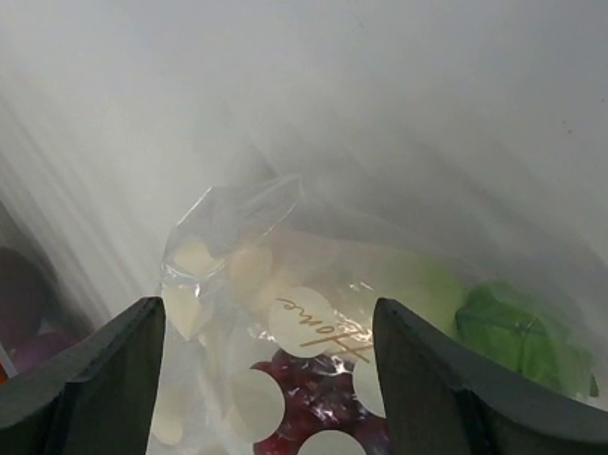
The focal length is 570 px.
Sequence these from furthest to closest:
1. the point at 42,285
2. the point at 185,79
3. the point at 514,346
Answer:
the point at 42,285
the point at 185,79
the point at 514,346

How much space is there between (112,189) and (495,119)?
0.262 metres

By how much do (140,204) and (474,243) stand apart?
225 millimetres

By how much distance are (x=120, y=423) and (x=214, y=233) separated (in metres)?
0.175

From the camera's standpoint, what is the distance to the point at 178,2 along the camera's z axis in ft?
1.113

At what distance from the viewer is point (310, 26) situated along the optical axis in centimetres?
29.2

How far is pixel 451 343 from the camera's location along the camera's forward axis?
111 millimetres

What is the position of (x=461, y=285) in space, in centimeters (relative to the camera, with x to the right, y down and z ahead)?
(6.5, 2.4, 23.9)

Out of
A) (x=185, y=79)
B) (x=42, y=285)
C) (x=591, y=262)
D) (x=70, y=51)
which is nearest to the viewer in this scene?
(x=591, y=262)

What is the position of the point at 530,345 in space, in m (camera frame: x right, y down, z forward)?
(0.082, 0.043, 0.210)

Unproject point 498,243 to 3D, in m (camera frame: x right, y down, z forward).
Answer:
(0.084, 0.007, 0.253)

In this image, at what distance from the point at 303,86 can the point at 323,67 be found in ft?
0.049

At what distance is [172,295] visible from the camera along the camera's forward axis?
0.971 ft

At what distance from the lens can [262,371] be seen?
0.248 meters

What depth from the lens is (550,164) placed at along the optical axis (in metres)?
0.237

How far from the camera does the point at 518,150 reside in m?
0.244

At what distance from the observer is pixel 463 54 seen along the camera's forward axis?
0.251 meters

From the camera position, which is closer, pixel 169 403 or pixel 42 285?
pixel 169 403

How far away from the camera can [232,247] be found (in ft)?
0.887

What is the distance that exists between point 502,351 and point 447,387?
0.135 metres

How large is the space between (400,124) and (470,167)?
39mm

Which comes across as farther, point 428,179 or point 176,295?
point 176,295

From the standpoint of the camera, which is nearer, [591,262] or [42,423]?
[42,423]
